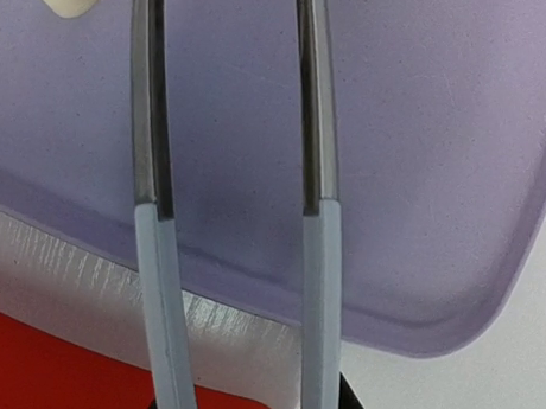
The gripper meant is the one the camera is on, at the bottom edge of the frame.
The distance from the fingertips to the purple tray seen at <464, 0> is 0.155 m.
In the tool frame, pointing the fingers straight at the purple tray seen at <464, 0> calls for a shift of 0.084 m to the right and 0.093 m up.
